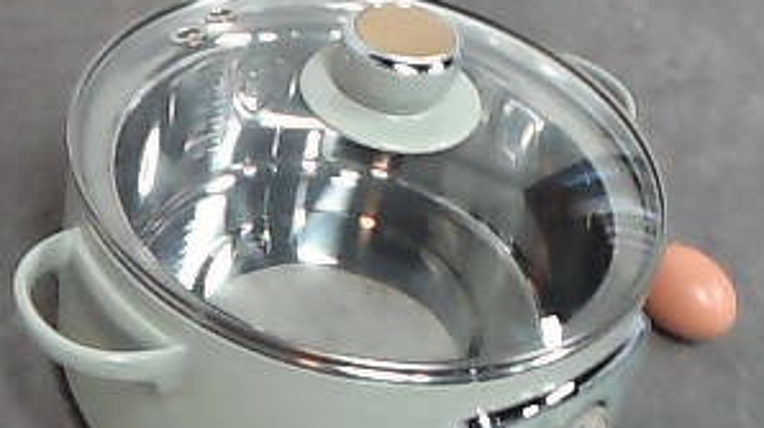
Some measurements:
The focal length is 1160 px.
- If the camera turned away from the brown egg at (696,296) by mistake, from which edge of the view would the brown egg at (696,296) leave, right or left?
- Right.
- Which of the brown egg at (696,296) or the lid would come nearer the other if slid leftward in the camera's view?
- The brown egg.
